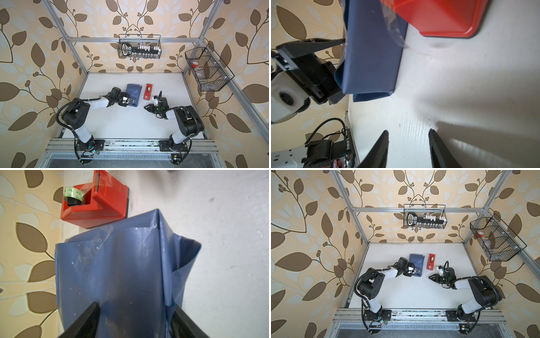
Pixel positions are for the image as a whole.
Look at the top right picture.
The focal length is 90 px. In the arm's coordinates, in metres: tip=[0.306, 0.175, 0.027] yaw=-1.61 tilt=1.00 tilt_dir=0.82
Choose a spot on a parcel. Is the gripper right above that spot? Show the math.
Parcel: at (371, 58)
Where the gripper would land: (422, 130)
Gap right in the image ≈ -0.047 m
Gap up in the image ≈ 0.083 m
Image right, in the arm's axes = (cos(yaw), sin(yaw)) = (cos(-1.61), sin(-1.61)) = (-0.039, -0.999)
Image up, in the arm's axes = (-sin(yaw), cos(yaw)) = (0.999, -0.039)
Move = gap right * image right + gap up * image up = -0.047 * (-0.039, -0.999) + 0.083 * (0.999, -0.039) = (0.085, 0.044) m
Goal = tip + move = (0.306, 0.175) + (0.085, 0.044) = (0.391, 0.219) m
Distance to move = sqrt(0.085^2 + 0.044^2) = 0.096 m
Lined up (within 0.02 m)? 0.096 >= 0.02, so no
